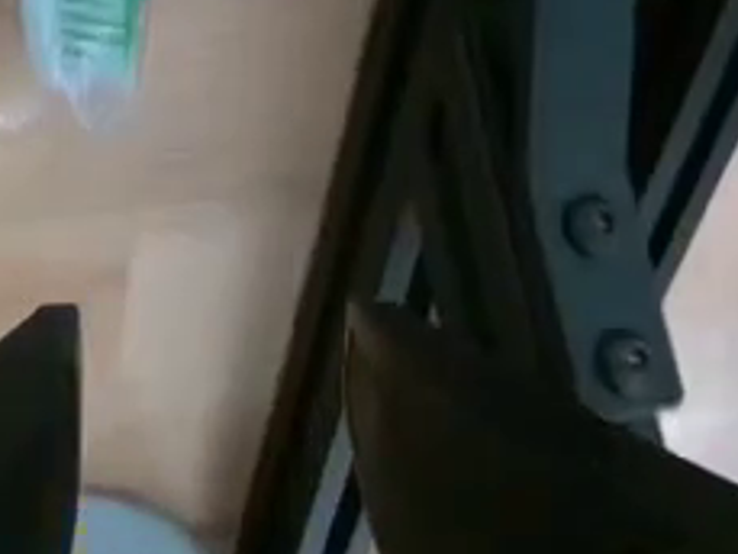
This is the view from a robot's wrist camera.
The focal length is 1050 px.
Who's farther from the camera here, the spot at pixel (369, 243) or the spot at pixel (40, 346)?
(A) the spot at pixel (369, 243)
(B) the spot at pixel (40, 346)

A

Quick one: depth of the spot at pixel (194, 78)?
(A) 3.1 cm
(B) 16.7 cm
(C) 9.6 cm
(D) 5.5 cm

B

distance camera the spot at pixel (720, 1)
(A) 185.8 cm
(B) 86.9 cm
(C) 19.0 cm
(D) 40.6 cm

C

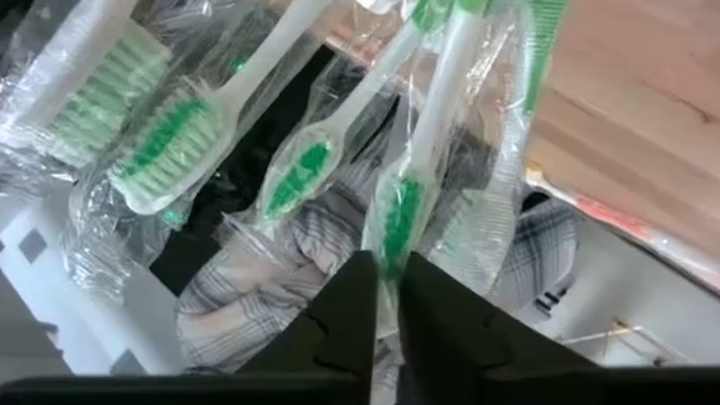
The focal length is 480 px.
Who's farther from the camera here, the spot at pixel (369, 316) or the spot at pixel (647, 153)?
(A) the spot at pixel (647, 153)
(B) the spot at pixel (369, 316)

A

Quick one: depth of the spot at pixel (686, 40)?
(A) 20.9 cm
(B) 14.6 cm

A

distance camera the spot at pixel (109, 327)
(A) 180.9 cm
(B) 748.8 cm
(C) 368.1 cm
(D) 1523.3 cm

C

